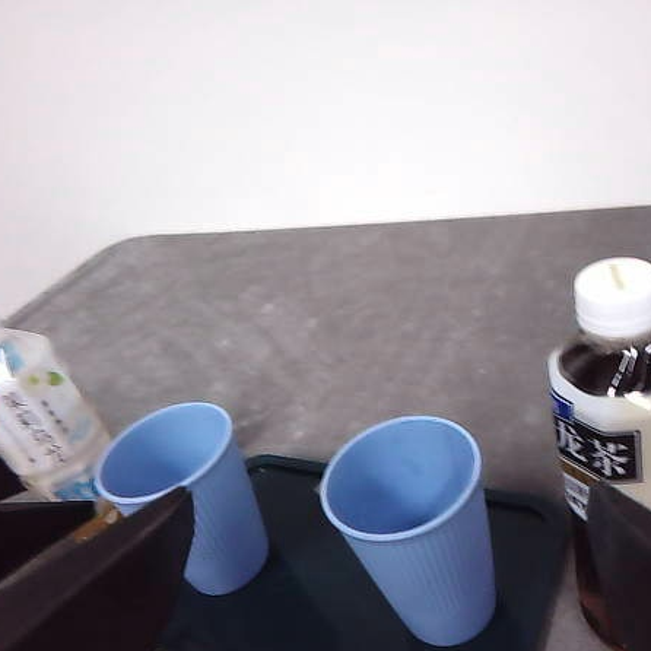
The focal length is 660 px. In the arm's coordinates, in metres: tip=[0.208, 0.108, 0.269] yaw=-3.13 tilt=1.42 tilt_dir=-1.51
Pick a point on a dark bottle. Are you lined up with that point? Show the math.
Dark bottle: at (626, 454)
Going straight down, the gripper lands: below the picture
Error right in the picture ≈ 0.063 m
Error up in the picture ≈ 0.104 m
Picture right, in the arm's axes = (cos(yaw), sin(yaw)) = (cos(-3.13), sin(-3.13)) = (-1.000, -0.012)
Picture up, in the arm's axes = (-sin(yaw), cos(yaw)) = (0.012, -1.000)
Move = error right × picture right + error up × picture up = 0.063 × (-1.000, -0.012) + 0.104 × (0.012, -1.000) = (-0.062, -0.105) m
New position = tip + move = (0.208, 0.108) + (-0.062, -0.105) = (0.146, 0.003) m
Distance to move = √((-0.062)² + (-0.105)²) = 0.122 m
Lined up (within 0.02 m)? 0.122 ≥ 0.02, so no
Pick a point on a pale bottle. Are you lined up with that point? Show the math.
Pale bottle: at (21, 410)
Going straight down, the gripper lands: below the picture
Error right in the picture ≈ -0.270 m
Error up in the picture ≈ 0.249 m
Picture right, in the arm's axes = (cos(yaw), sin(yaw)) = (cos(-3.13), sin(-3.13)) = (-1.000, -0.012)
Picture up, in the arm's axes = (-sin(yaw), cos(yaw)) = (0.012, -1.000)
Move = error right × picture right + error up × picture up = -0.270 × (-1.000, -0.012) + 0.249 × (0.012, -1.000) = (0.273, -0.246) m
New position = tip + move = (0.208, 0.108) + (0.273, -0.246) = (0.481, -0.138) m
Distance to move = √(0.273² + (-0.246)²) = 0.367 m
Lined up (within 0.02 m)? 0.367 ≥ 0.02, so no
